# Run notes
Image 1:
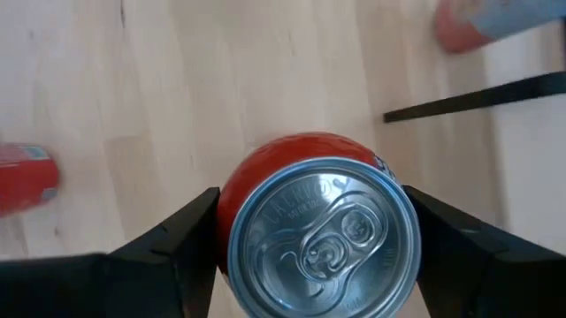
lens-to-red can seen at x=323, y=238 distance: 80 mm
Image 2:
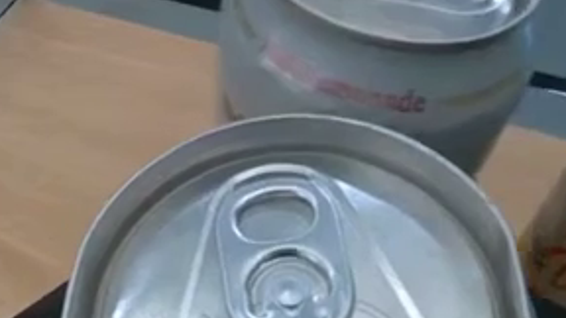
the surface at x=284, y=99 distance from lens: 123 mm
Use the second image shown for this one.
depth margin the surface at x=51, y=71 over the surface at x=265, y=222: 187 mm
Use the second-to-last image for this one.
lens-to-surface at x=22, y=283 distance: 35 mm
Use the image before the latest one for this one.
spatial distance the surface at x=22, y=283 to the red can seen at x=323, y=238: 63 mm
